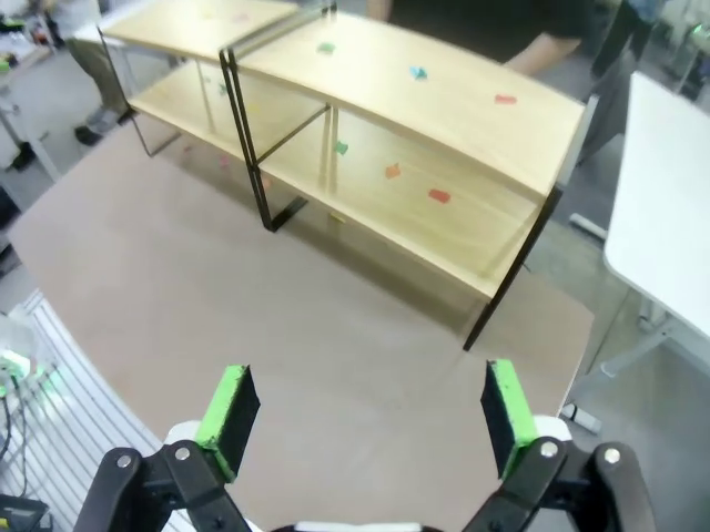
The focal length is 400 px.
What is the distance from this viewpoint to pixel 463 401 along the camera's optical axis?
0.555m

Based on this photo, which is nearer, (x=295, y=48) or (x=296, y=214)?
(x=295, y=48)

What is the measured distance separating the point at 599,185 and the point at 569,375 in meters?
1.652

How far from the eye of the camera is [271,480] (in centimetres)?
49.7

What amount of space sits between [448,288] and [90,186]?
836 mm

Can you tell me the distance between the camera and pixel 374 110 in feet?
1.219

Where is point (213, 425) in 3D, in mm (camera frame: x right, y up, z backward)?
(-40, -43, -104)

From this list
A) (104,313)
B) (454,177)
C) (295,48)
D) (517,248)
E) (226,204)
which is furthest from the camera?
(226,204)

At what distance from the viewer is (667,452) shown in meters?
1.058

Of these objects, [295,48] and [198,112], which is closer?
[295,48]

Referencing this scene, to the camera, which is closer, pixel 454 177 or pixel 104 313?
pixel 454 177

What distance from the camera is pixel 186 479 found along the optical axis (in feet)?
0.267

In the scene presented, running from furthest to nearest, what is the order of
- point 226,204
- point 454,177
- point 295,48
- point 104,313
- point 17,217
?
point 17,217
point 226,204
point 104,313
point 454,177
point 295,48

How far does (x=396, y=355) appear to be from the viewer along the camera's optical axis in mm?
595

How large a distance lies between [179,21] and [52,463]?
883 mm

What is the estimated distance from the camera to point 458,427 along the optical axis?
53.5cm

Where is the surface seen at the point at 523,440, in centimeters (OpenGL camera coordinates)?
(4.4, -4.3, -9.2)

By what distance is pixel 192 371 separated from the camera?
580 mm

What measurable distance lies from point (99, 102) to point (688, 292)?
3.694 meters

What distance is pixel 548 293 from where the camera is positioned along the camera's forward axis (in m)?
0.648

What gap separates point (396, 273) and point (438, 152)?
333mm

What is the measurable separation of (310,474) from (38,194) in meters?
2.685

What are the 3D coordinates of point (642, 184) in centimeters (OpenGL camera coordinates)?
(69.7, 21.8, -78.0)
